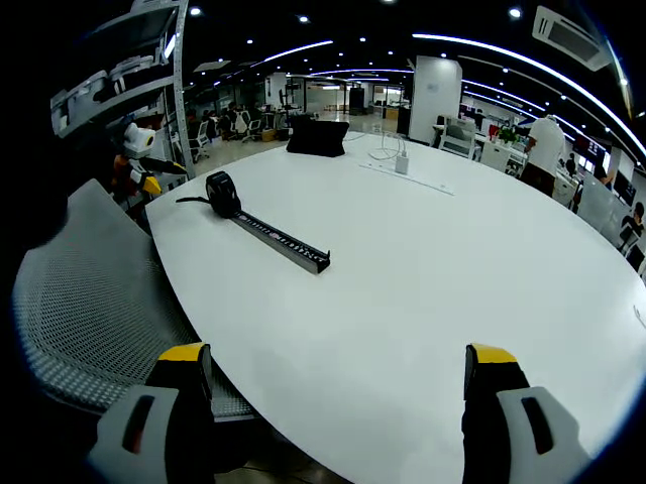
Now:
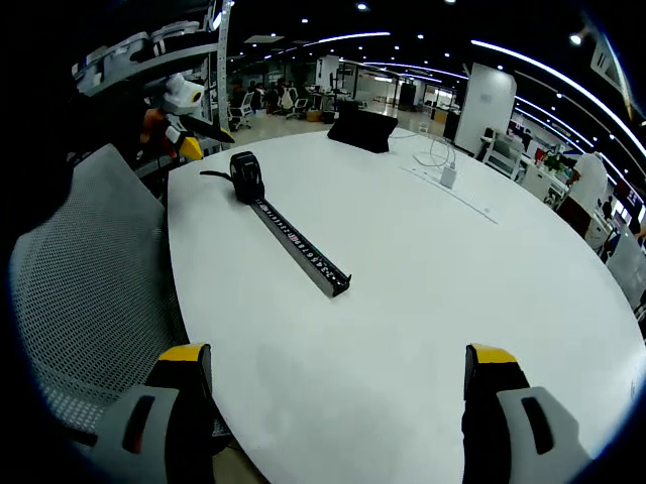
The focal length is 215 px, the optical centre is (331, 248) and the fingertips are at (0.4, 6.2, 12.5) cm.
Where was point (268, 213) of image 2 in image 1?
[248, 221]
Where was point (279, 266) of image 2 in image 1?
[263, 260]
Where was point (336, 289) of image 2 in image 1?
[320, 266]
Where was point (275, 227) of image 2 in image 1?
[256, 231]
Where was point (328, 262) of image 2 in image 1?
[308, 247]
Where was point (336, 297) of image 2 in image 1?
[320, 273]
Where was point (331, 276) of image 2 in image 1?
[313, 257]
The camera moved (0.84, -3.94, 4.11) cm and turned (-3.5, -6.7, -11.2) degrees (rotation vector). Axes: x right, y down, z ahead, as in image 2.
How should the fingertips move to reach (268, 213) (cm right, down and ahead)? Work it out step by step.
Match in image 1: (248, 221)
Lens distortion: too large to triangulate
Depth ≈ 33.5 cm
Right of the camera ≈ -10.2 cm
Down from the camera ≈ -5.7 cm
From the fingertips = (right, down, depth) − fingertips = (-10.2, -5.7, 33.5) − (0.4, 6.2, 12.5) = (-10.6, -11.9, 21.0) cm
Would the fingertips close on that exact spot? no
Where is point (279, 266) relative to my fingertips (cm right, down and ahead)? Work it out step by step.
Match in image 1: (263, 260)
Lens distortion: small
Without the rotation = (263, 260) rotated by (3.5, 6.7, 11.2) degrees = (290, 236)
Disparity in y = 236 − 266 = -30 px
Pixels from centre = 236 − 248 = -12 px
Depth = (focal length × move down − pixels from centre × move ahead) / disparity = (215 × (-3.94) − (-12) × 4.11) / (-30) = (-847.1 − (-49.32)) / (-30) = -797.78 / (-30) = 26.6 cm
Right of the camera ≈ -6.7 cm
Down from the camera ≈ 2.4 cm
From the fingertips = (right, down, depth) − fingertips = (-6.7, 2.4, 26.6) − (0.4, 6.2, 12.5) = (-7.1, -3.8, 14.1) cm
Would the fingertips close on that exact spot? no
